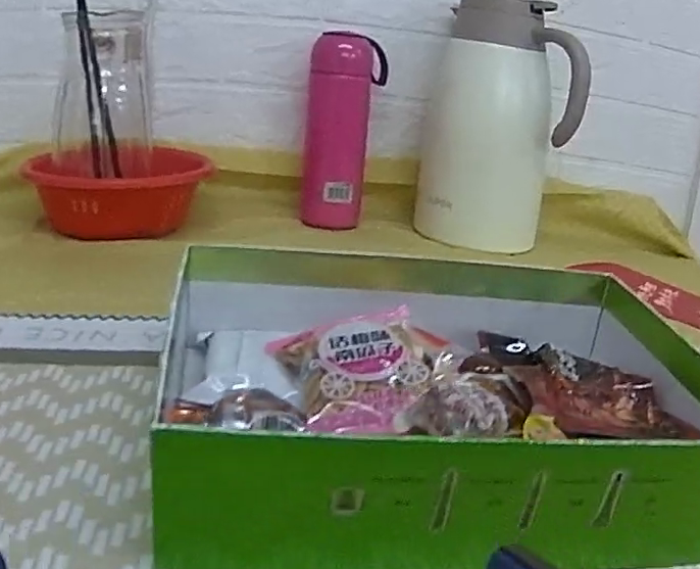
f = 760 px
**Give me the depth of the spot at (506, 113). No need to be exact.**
0.73 metres

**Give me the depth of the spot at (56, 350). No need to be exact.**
0.45 metres

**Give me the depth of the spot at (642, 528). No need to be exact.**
0.30 metres

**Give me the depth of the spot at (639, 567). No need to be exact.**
0.31 metres

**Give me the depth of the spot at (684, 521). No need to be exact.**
0.31 metres

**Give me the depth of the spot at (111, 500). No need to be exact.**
0.32 metres

